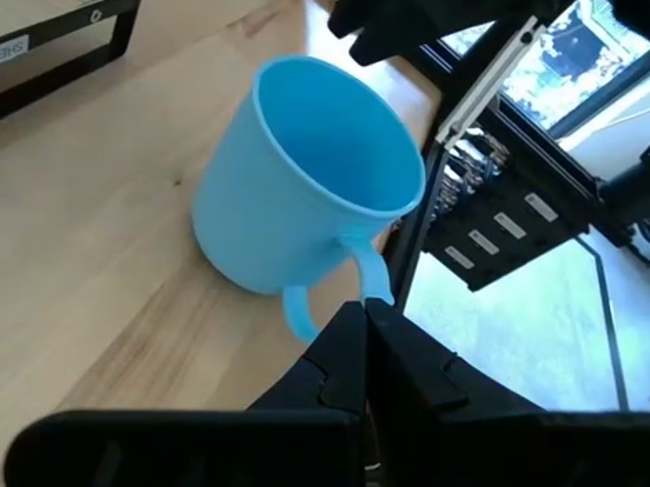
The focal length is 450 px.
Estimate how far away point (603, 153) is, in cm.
254.2
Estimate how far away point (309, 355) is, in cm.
7.6
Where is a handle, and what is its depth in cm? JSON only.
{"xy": [356, 244], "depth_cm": 17.8}
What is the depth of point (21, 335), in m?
0.166
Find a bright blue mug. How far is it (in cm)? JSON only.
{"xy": [311, 181], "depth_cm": 15.9}
